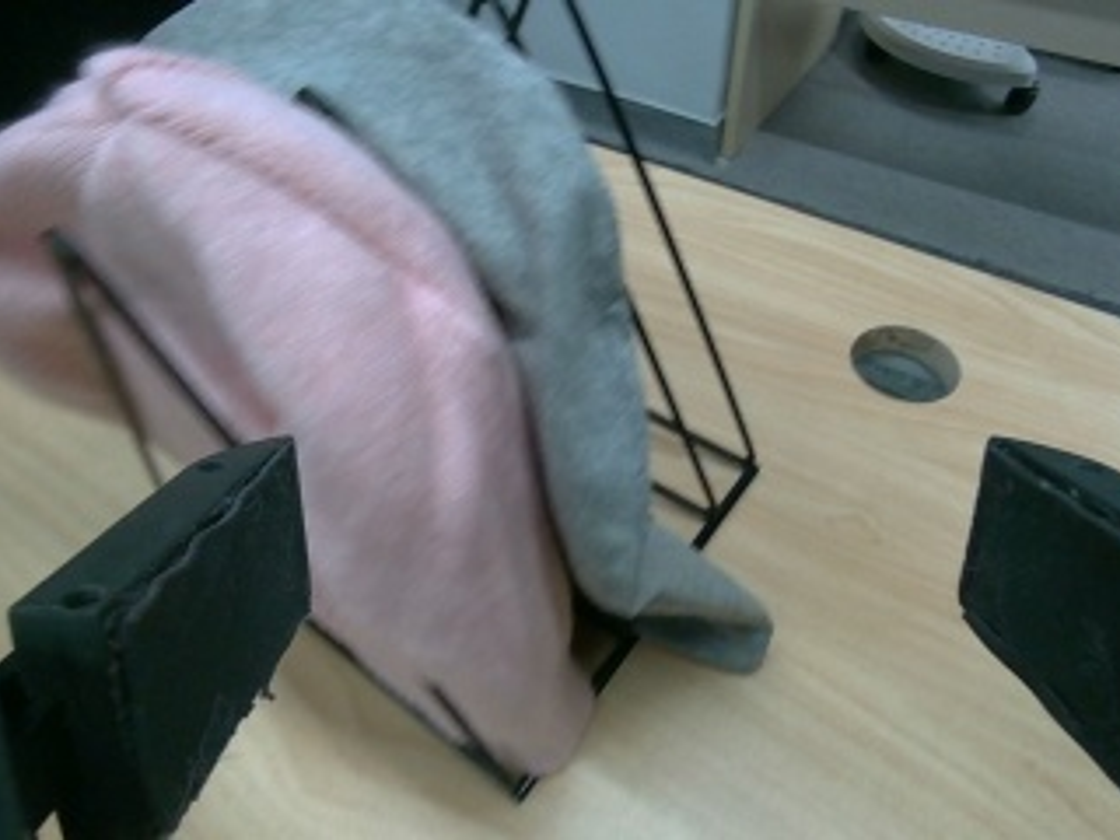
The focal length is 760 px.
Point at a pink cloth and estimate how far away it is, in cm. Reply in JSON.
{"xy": [285, 267], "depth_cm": 14.5}
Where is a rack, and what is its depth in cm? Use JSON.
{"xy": [701, 498], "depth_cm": 31.0}
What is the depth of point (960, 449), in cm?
32.2
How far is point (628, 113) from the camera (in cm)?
153.5
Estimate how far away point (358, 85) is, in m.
0.165
